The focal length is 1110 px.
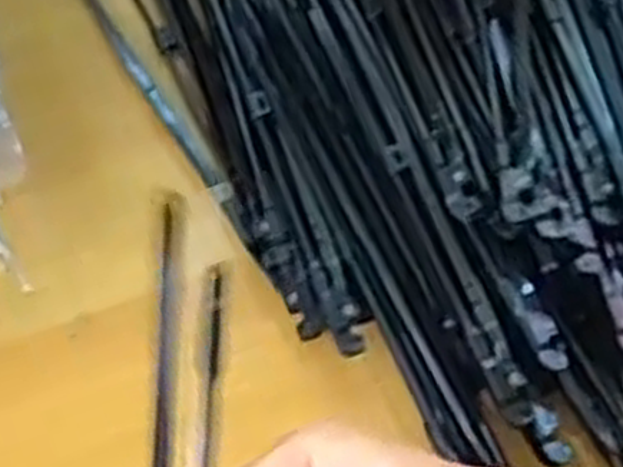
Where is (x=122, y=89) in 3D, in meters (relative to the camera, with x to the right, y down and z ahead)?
(-0.063, -0.048, 0.367)

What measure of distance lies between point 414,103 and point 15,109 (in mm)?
130

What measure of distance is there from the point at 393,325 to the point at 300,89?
8.4cm

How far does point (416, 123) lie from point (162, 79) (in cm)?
8.8

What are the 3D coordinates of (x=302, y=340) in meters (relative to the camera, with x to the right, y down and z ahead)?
(-0.003, 0.031, 0.330)

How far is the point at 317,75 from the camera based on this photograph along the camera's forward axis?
14.07 inches

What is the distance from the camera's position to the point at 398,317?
12.79 inches

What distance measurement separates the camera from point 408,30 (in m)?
0.357

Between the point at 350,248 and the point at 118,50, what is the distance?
4.31 inches

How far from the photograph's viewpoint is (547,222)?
1.049 ft

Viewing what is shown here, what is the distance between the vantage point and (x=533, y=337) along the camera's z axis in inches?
12.39

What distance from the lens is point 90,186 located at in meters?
0.349

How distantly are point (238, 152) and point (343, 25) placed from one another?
0.055 m

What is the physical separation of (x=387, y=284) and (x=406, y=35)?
0.272ft

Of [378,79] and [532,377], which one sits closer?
[532,377]

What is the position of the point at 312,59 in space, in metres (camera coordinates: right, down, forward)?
(0.000, -0.056, 0.360)

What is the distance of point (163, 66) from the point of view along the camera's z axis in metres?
0.372

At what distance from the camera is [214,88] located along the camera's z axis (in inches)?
14.20

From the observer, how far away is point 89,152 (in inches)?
13.98
